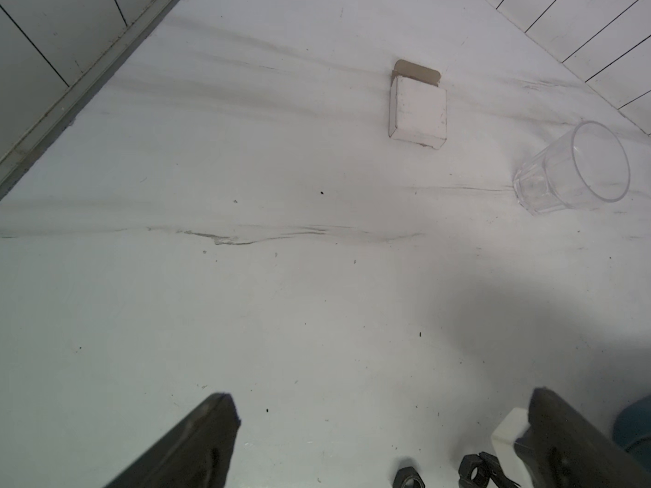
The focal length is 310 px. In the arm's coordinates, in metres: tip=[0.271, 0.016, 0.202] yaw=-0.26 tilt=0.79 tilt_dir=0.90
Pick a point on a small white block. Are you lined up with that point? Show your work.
Small white block: pixel (418, 100)
Spot straight below the gripper: (287, 342)
Offset right in the picture ~ 0.122 m
Offset up in the picture ~ 0.232 m
Picture right, in the arm's axes = (cos(yaw), sin(yaw)) = (cos(-0.26), sin(-0.26)) = (0.966, -0.257)
Picture up, in the arm's axes = (-sin(yaw), cos(yaw)) = (0.257, 0.966)
Move = offset right * picture right + offset up * picture up = 0.122 * (0.966, -0.257) + 0.232 * (0.257, 0.966) = (0.177, 0.193) m
Goal = tip + move = (0.271, 0.016) + (0.177, 0.193) = (0.448, 0.209) m
Distance to move = sqrt(0.177**2 + 0.193**2) = 0.262 m
Lined up (within 0.02 m)? 0.262 >= 0.02, so no
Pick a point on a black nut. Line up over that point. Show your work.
Black nut: pixel (408, 484)
Spot straight below the gripper: (287, 342)
Offset right in the picture ~ 0.110 m
Offset up in the picture ~ -0.115 m
Picture right, in the arm's axes = (cos(yaw), sin(yaw)) = (cos(-0.26), sin(-0.26)) = (0.966, -0.257)
Picture up, in the arm's axes = (-sin(yaw), cos(yaw)) = (0.257, 0.966)
Move = offset right * picture right + offset up * picture up = 0.110 * (0.966, -0.257) + (-0.115) * (0.257, 0.966) = (0.077, -0.139) m
Goal = tip + move = (0.271, 0.016) + (0.077, -0.139) = (0.348, -0.123) m
Distance to move = sqrt(0.077**2 + (-0.139)**2) = 0.159 m
Lined up to begin with (within 0.02 m)? 0.159 >= 0.02, so no
